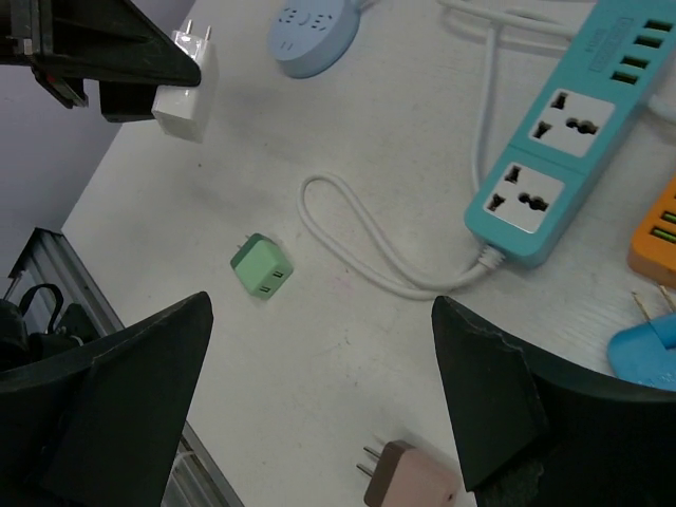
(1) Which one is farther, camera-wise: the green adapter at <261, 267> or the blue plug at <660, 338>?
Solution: green adapter
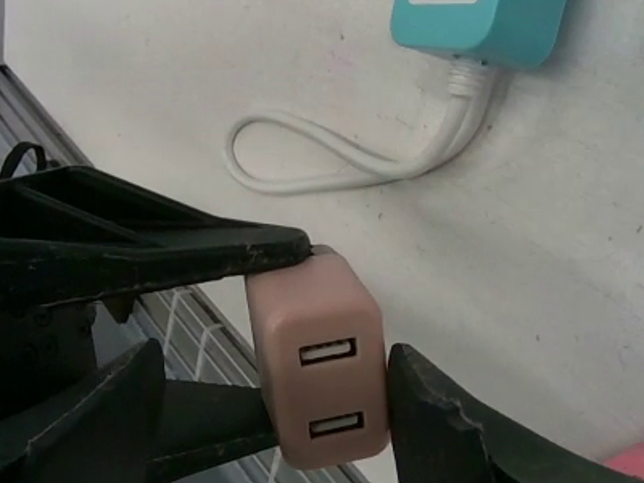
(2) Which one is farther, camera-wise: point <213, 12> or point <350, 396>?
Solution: point <213, 12>
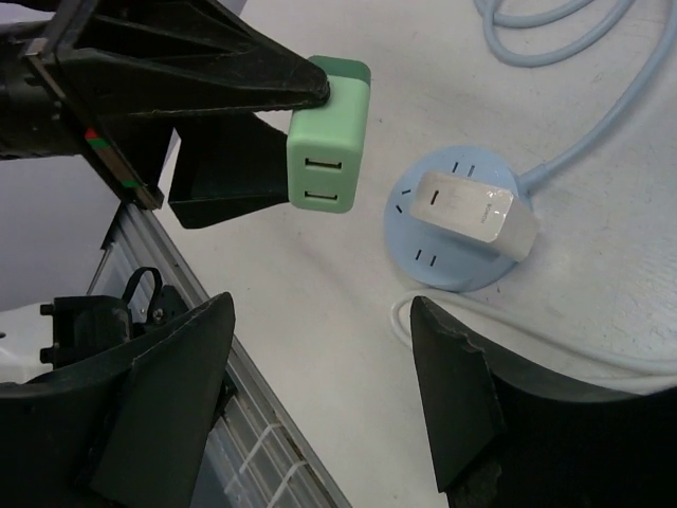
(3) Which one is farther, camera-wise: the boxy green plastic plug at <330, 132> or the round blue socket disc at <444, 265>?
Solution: round blue socket disc
